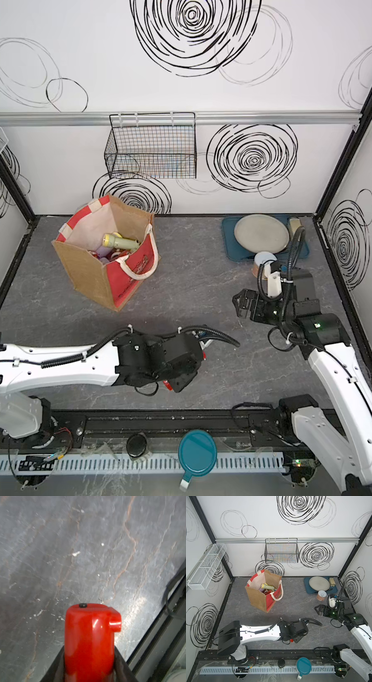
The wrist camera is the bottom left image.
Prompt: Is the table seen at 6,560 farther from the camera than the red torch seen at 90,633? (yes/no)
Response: yes

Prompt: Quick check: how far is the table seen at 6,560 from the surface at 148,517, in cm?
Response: roughly 29.4cm

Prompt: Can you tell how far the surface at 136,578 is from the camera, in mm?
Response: Depth: 201mm.

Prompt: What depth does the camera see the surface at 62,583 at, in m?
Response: 0.197m or so.

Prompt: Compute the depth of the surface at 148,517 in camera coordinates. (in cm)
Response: That's 21.4cm.

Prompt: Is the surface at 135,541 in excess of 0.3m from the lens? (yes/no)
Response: no

